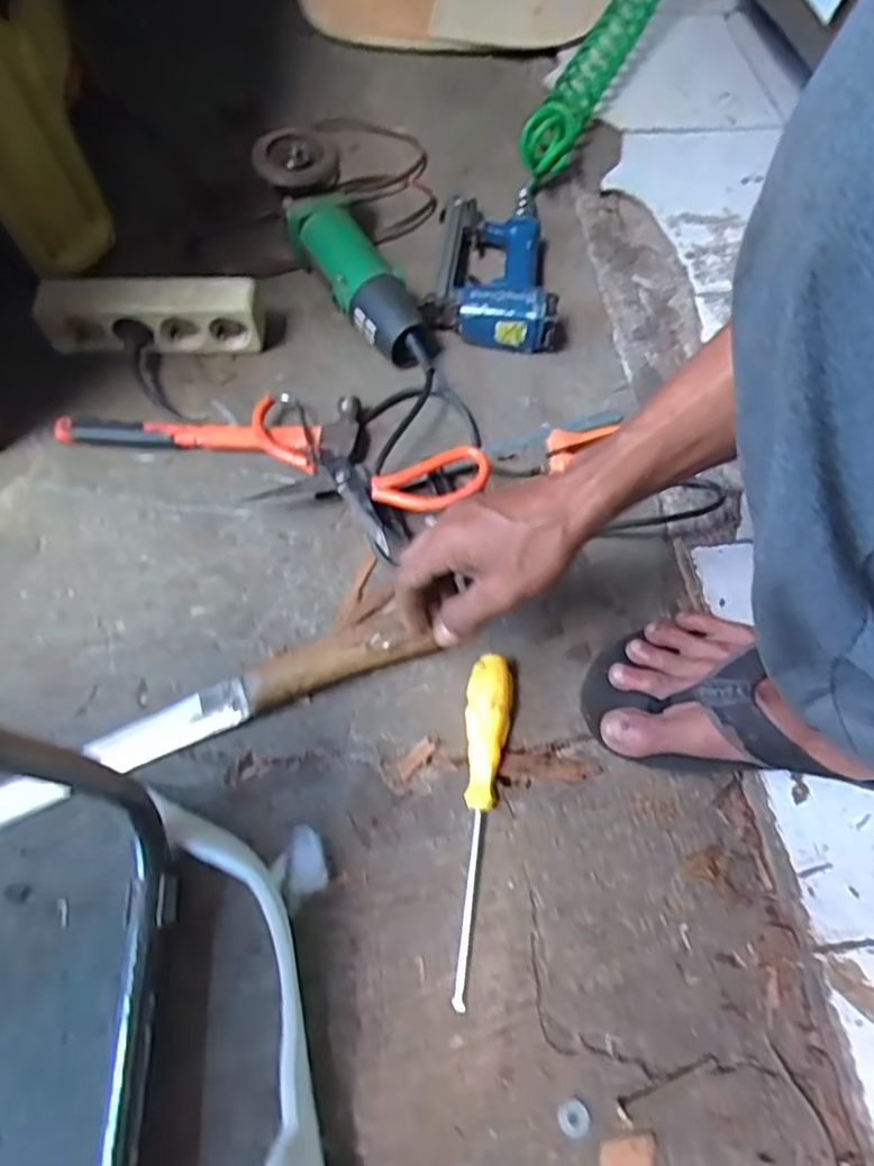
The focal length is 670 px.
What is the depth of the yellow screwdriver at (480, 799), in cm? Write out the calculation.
Edges: (482, 655), (466, 1011)
Physical size across the view ≈ 24.1 cm
Size in the image = √((482 - 466)² + (1011 - 655)²) = 356 px
Depth = focal length · physical size / size in the image = 670 · 24.1 / 356 = 45.4 cm
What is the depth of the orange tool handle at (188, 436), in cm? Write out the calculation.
Edges: (55, 421), (318, 451)
Physical size across the view ≈ 23.3 cm
Size in the image = √((318 - 55)² + (451 - 421)²) = 265 px
Depth = focal length · physical size / size in the image = 670 · 23.3 / 265 = 58.9 cm
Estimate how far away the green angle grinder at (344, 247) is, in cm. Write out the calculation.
Edges: (279, 129), (406, 367)
Physical size across the view ≈ 26.4 cm
Size in the image = √((406 - 279)² + (367 - 129)²) = 270 px
Depth = focal length · physical size / size in the image = 670 · 26.4 / 270 = 65.5 cm
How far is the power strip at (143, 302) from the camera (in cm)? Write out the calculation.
Edges: (33, 315), (263, 315)
Physical size across the view ≈ 21.6 cm
Size in the image = 263 - 33 = 230 px
Depth = focal length · physical size / size in the image = 670 · 21.6 / 230 = 62.9 cm
